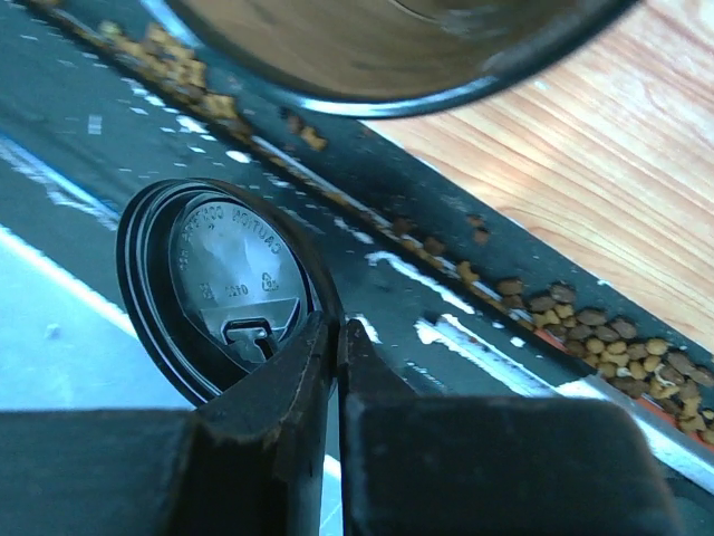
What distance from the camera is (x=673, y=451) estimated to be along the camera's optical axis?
0.18 metres

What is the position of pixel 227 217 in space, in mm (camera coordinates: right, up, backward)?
(-42, 16, -154)

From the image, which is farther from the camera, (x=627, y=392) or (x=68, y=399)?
(x=68, y=399)

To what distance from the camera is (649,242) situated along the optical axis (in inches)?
5.91

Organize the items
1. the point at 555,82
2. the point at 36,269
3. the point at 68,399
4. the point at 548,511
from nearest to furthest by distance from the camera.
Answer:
the point at 548,511
the point at 555,82
the point at 36,269
the point at 68,399

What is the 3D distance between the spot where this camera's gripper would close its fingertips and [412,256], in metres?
0.06

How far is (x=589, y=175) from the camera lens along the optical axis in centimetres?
14.7

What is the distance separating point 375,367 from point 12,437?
0.234ft

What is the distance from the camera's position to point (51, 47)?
19.7 cm

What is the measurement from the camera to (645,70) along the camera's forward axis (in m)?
0.13

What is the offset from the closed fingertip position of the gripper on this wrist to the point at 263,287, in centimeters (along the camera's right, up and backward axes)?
(-2.4, 1.1, -0.9)

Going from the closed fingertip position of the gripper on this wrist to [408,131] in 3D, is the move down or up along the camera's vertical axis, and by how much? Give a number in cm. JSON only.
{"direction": "up", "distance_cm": 6.3}

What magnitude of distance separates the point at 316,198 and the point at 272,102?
0.141 ft

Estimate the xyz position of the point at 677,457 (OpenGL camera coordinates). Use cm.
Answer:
(12.2, -7.2, -18.1)

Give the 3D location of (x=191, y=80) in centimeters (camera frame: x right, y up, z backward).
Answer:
(-7.0, 7.9, -20.0)

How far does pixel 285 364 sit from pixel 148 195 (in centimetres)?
9.0

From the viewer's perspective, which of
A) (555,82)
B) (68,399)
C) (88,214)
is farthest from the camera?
(68,399)

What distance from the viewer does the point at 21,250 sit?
25.8cm

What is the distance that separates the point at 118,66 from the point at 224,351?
126 millimetres

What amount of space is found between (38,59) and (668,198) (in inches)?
9.72

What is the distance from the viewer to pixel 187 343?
17.6cm

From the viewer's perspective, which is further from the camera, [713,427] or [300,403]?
[713,427]

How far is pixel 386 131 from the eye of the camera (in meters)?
0.16

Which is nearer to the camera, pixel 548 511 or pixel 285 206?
pixel 548 511

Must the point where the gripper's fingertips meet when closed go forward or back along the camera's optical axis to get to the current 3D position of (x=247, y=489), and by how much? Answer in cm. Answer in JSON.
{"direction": "back", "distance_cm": 9.7}

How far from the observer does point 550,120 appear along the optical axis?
0.474ft

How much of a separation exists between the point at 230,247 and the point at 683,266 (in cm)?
14.5
